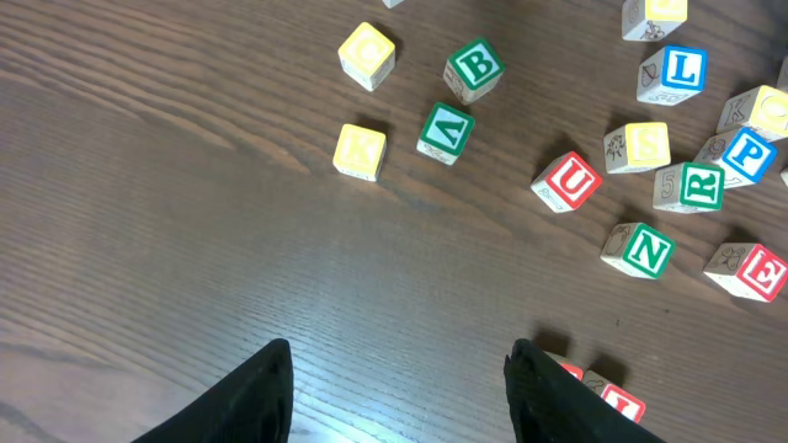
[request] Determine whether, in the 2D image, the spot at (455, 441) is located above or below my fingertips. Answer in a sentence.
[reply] The spot at (455, 441) appears below the fingertips in the 2D image.
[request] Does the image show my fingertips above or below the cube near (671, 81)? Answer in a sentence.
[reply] In the image, the fingertips are below the cube near (671, 81).
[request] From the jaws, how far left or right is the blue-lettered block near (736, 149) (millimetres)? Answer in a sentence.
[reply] In the left-right direction, the blue-lettered block near (736, 149) is displaced from the claw by 235 millimetres to the right.
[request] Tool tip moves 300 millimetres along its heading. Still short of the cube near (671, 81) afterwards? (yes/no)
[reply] No.
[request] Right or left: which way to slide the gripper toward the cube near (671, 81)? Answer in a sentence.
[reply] Horizontally, the cube near (671, 81) is offset from the gripper to the right.
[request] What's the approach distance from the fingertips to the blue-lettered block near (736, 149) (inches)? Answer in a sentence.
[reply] The fingertips would come level with the blue-lettered block near (736, 149) after a forward move of 7.8 inches.
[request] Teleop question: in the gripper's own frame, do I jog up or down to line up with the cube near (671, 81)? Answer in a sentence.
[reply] For pointing at the cube near (671, 81), the required vertical shift in gripper coordinates is up.
